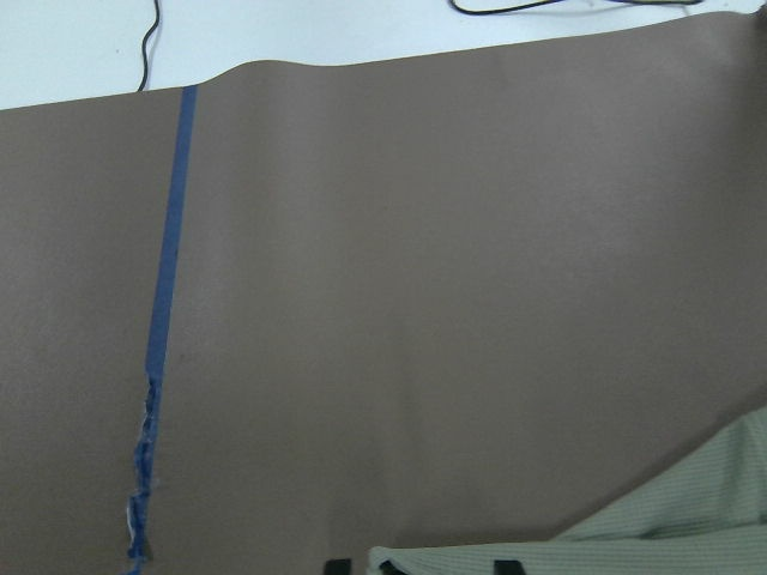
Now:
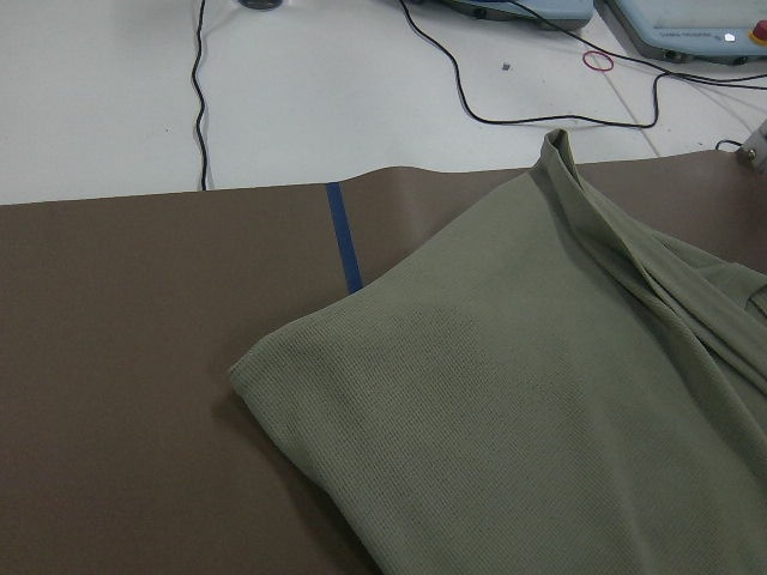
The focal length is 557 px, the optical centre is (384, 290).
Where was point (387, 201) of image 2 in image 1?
[245, 103]
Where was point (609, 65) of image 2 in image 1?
out of view
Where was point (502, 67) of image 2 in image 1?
out of view
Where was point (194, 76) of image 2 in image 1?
out of view
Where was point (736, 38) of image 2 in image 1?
out of view
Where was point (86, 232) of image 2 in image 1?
out of view
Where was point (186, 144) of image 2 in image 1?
[132, 62]
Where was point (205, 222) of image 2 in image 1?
[47, 133]
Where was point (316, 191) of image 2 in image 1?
[171, 95]
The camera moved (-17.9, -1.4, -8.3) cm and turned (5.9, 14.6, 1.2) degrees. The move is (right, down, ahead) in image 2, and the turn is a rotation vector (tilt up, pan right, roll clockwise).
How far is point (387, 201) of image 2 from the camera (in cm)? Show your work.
In image 1: (245, 103)
Lens distortion: small
Corrected for the turn = (245, 103) rotated by (-5.9, -14.6, -1.2) degrees = (83, 154)
Disparity in x = 83 − 387 = -304 px
Pixels from centre = 83 − 384 = -301 px
Depth = (focal length × move right − pixels from centre × move ahead) ÷ disparity = (557 × (-17.9) − (-301) × (-8.3)) ÷ (-304) = (-9970.3 − 2498.3) ÷ (-304) = -12468.6 ÷ (-304) = 41.0 cm
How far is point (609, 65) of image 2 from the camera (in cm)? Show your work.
In image 1: out of view, so can't triangulate
Estimated depth ≈ 73.5 cm
